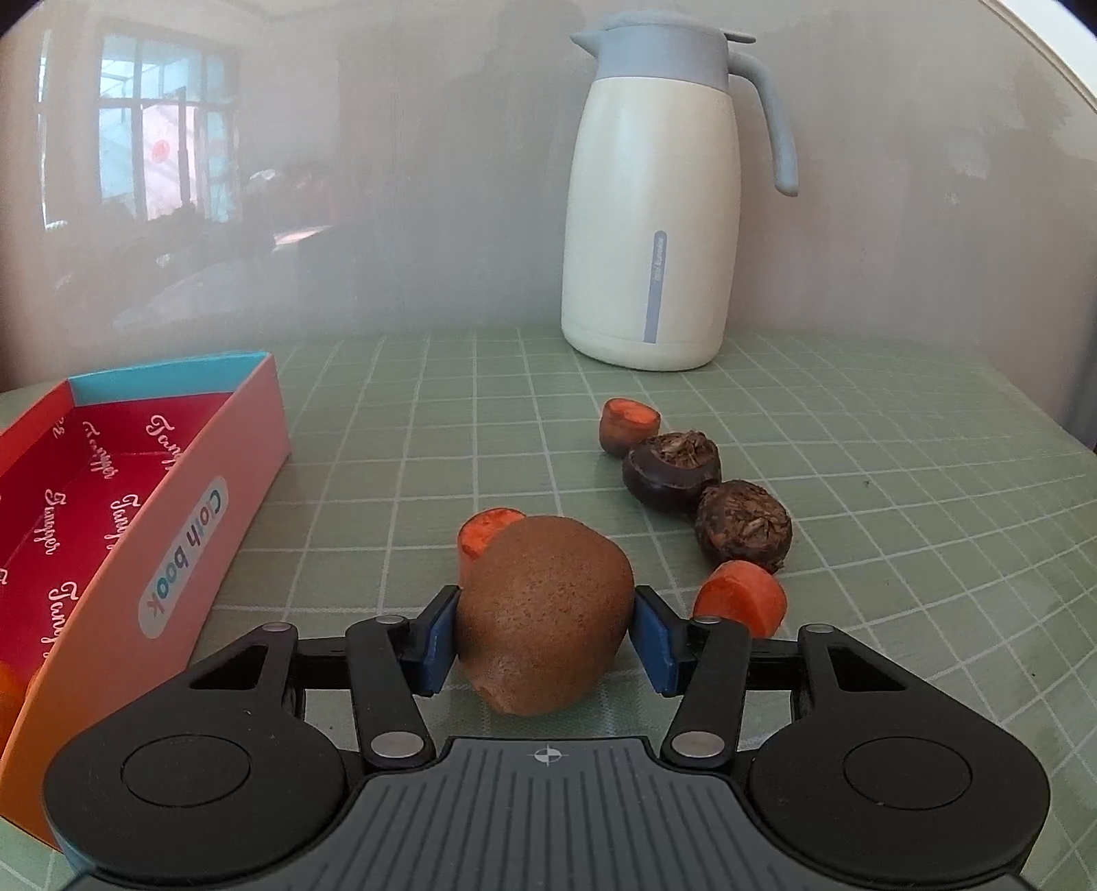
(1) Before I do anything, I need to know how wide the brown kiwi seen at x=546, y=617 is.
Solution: Somewhere near 4.5 centimeters.
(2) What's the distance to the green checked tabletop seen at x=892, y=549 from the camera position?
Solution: Looks like 20.2 centimeters.
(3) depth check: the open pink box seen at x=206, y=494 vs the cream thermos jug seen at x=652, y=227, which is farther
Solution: That would be the cream thermos jug.
